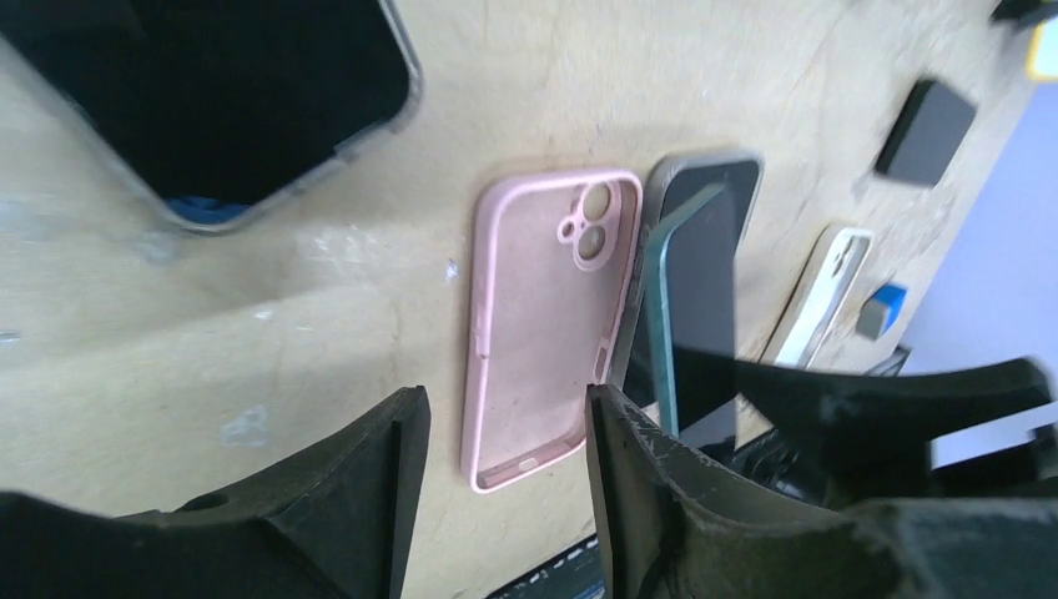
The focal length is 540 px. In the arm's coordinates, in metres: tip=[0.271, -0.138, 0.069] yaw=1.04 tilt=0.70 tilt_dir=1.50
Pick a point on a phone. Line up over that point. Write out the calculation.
Phone: pixel (232, 94)
Spot straight below the gripper: (409, 303)
Error right in the image ≈ -0.041 m
Error up in the image ≈ 0.076 m
Image right, in the arm's axes = (cos(yaw), sin(yaw)) = (cos(1.04), sin(1.04)) = (0.506, 0.862)
Image up, in the arm's axes = (-sin(yaw), cos(yaw)) = (-0.862, 0.506)
Move = error right * image right + error up * image up = -0.041 * (0.506, 0.862) + 0.076 * (-0.862, 0.506) = (-0.086, 0.003) m
Goal = tip + move = (0.271, -0.138) + (-0.086, 0.003) = (0.185, -0.135) m
Distance to move = sqrt((-0.086)^2 + 0.003^2) = 0.086 m
Lined up already (within 0.02 m)? 0.086 >= 0.02, so no
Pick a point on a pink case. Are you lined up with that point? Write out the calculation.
Pink case: pixel (549, 293)
Spot straight below the gripper: (409, 303)
Error right in the image ≈ 0.064 m
Error up in the image ≈ -0.018 m
Image right, in the arm's axes = (cos(yaw), sin(yaw)) = (cos(1.04), sin(1.04)) = (0.506, 0.862)
Image up, in the arm's axes = (-sin(yaw), cos(yaw)) = (-0.862, 0.506)
Move = error right * image right + error up * image up = 0.064 * (0.506, 0.862) + (-0.018) * (-0.862, 0.506) = (0.048, 0.046) m
Goal = tip + move = (0.271, -0.138) + (0.048, 0.046) = (0.319, -0.092) m
Distance to move = sqrt(0.048^2 + 0.046^2) = 0.066 m
Lined up (within 0.02 m)? 0.066 >= 0.02, so no
